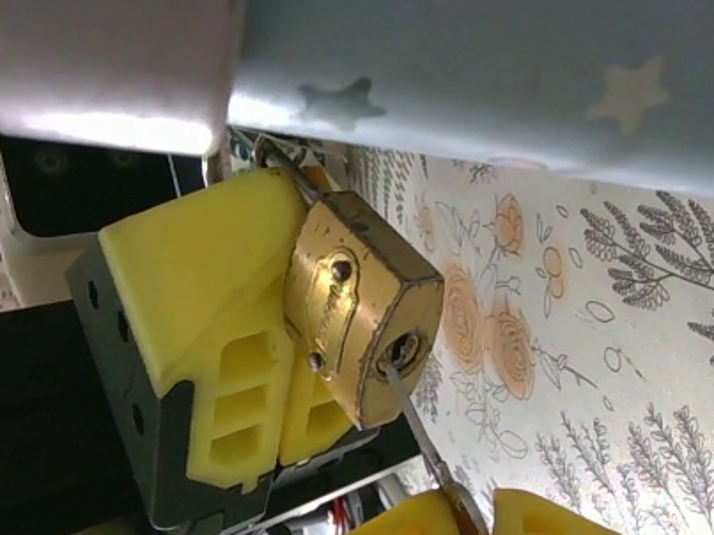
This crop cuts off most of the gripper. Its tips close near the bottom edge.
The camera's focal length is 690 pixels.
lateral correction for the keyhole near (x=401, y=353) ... left
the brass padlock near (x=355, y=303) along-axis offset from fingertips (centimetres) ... 2.3
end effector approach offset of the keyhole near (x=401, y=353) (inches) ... 0.9
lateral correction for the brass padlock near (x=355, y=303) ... left
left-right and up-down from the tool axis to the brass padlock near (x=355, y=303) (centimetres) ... 1.7 to the left; 2.2 up
